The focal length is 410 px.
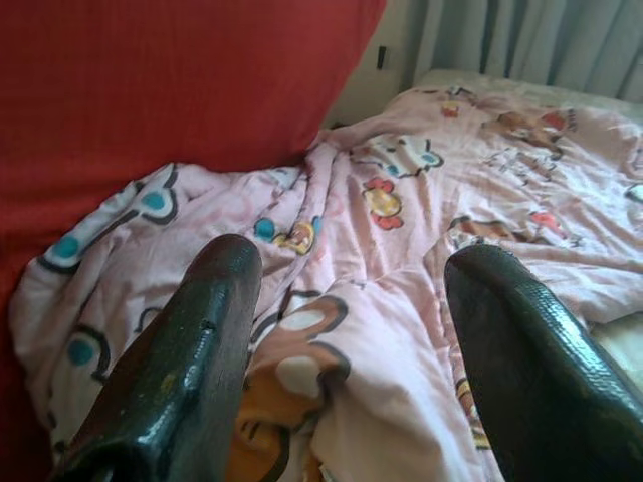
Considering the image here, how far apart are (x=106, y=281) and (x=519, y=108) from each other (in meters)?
1.076

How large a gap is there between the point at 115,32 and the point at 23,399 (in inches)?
16.00

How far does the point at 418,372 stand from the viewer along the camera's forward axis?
0.375m

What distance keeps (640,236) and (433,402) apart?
568 mm

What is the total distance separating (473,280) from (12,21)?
1.150 ft

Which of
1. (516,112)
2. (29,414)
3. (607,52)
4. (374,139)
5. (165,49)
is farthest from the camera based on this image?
(607,52)

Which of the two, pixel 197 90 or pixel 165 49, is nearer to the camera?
pixel 165 49

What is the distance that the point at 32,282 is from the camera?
414 millimetres

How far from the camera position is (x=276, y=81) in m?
0.592

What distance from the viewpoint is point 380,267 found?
1.898ft

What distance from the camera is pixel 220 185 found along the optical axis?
0.573 meters

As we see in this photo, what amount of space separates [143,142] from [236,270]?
1.453ft

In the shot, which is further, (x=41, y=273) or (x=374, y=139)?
(x=374, y=139)

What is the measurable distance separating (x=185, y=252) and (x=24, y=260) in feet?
0.507

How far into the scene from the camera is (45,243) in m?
0.417

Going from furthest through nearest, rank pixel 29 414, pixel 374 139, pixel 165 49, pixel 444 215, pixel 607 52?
pixel 607 52 → pixel 374 139 → pixel 444 215 → pixel 29 414 → pixel 165 49

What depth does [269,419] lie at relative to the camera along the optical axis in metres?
0.326

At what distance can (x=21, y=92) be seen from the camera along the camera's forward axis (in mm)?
311

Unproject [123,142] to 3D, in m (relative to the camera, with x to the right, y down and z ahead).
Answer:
(-0.219, -0.109, 0.439)

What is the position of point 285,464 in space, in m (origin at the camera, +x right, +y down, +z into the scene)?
(-0.031, 0.180, 0.324)

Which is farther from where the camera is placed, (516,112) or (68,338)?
(516,112)

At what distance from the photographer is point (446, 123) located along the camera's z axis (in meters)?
0.998

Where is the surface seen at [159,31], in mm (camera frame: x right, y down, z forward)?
(-156, -199, 379)
